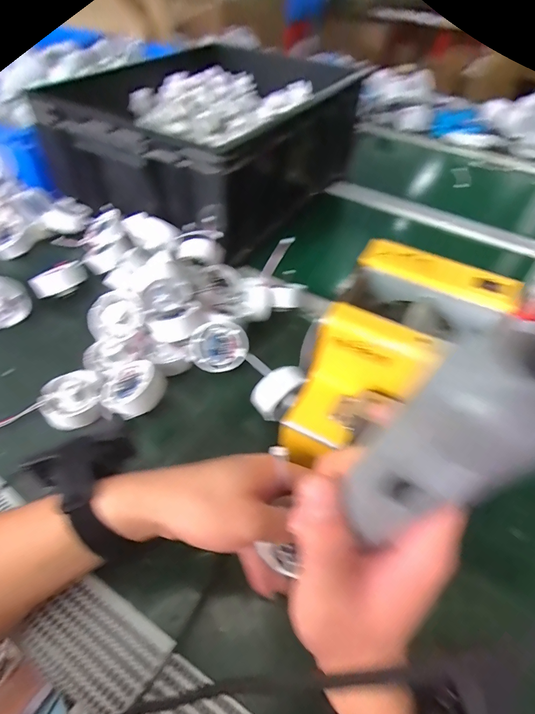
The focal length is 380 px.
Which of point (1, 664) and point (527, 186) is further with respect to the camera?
point (527, 186)

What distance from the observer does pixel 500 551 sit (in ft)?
1.023

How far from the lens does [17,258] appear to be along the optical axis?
0.559m

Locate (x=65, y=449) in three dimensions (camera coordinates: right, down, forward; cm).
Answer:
(-13.9, 6.4, 26.2)

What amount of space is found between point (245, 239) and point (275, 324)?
6.91 inches

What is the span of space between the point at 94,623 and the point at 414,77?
1268 millimetres

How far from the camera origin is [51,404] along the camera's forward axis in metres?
0.376

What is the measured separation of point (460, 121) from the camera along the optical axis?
93.0 cm

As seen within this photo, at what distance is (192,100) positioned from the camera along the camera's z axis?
682 millimetres

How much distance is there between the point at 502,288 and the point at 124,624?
0.384 metres

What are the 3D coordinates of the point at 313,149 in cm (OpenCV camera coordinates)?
(7.3, -32.9, 60.6)

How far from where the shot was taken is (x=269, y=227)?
61.2 cm

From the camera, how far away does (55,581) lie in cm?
24.3

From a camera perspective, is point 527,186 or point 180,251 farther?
point 527,186

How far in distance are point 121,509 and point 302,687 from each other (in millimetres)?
171

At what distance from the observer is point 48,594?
24.7 centimetres

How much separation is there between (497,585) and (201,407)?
297mm

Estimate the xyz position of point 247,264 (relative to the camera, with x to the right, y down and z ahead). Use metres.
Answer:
(-0.030, -0.139, 0.576)

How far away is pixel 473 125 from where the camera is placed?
921 mm

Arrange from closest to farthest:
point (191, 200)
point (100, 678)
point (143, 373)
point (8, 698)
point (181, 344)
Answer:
point (100, 678), point (143, 373), point (181, 344), point (191, 200), point (8, 698)

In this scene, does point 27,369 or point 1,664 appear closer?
point 27,369

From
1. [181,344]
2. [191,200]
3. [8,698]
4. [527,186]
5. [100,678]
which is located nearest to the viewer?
[100,678]

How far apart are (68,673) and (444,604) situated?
26.4 cm
